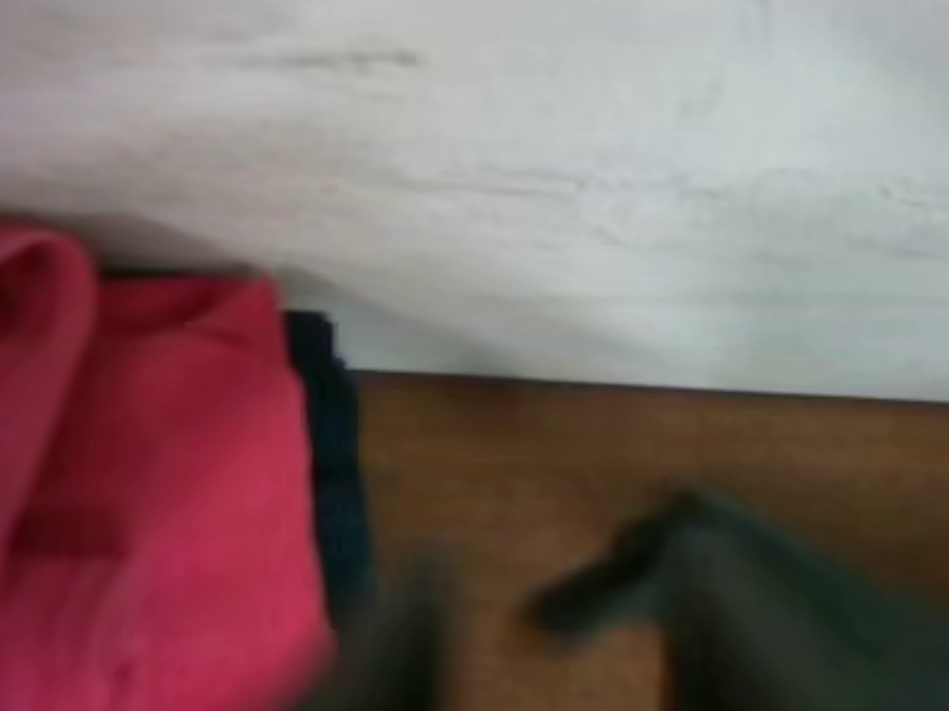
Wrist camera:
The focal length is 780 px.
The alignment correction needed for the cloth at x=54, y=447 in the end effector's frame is 11 centimetres to the left and 3 centimetres down.
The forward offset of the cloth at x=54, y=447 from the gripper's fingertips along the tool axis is 6 centimetres.
